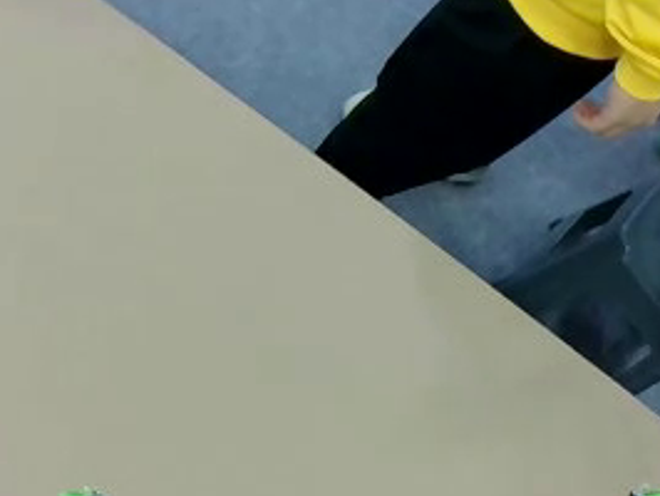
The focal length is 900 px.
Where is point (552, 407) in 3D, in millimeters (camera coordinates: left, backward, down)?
(-193, -759, 138)

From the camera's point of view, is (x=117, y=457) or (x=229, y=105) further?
(x=229, y=105)

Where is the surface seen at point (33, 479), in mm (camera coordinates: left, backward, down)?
(222, -631, 171)

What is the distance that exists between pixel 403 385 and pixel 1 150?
38.4 centimetres

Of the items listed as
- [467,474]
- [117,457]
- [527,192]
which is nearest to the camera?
[117,457]

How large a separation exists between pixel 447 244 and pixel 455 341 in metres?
1.023

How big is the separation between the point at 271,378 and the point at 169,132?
0.735 feet

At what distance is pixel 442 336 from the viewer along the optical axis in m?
0.754

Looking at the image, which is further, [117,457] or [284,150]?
[284,150]

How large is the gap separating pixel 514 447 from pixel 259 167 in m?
0.322

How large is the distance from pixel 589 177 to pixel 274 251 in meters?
1.339

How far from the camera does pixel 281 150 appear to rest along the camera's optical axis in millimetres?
770

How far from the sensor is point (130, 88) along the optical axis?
29.63 inches

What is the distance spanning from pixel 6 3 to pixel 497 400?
553 mm

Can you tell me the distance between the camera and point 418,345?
74.5 centimetres

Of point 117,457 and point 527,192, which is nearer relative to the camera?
point 117,457

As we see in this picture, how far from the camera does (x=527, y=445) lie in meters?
0.741

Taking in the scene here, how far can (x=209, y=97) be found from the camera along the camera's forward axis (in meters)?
0.769

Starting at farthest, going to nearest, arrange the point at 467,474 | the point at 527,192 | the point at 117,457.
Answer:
1. the point at 527,192
2. the point at 467,474
3. the point at 117,457

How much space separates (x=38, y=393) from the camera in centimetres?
65.3

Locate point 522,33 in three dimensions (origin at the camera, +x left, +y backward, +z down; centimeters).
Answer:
(-20.1, -91.3, -22.6)

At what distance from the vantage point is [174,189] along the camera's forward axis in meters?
0.733

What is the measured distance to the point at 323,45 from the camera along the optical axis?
1848 millimetres
